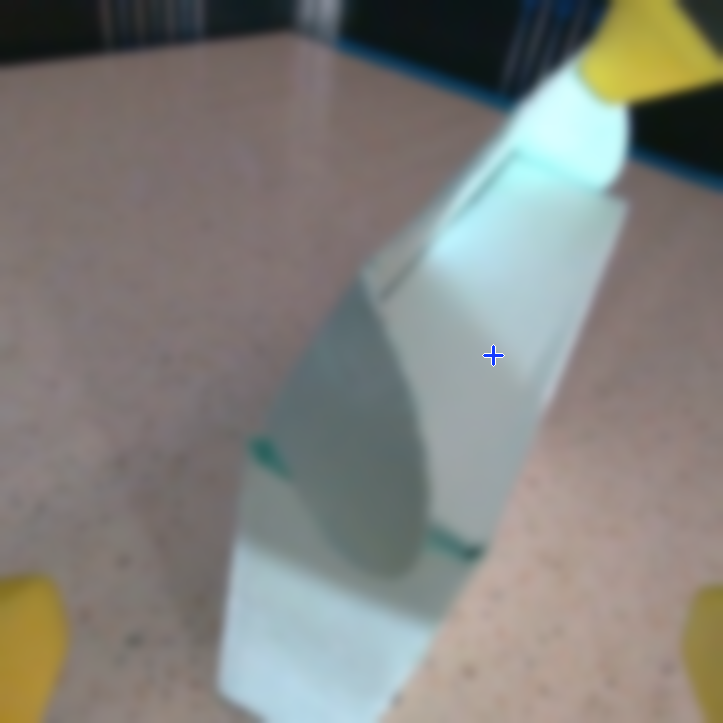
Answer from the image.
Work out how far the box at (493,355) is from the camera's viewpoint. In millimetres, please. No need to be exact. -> about 125 millimetres
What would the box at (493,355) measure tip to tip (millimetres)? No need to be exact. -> about 193 millimetres
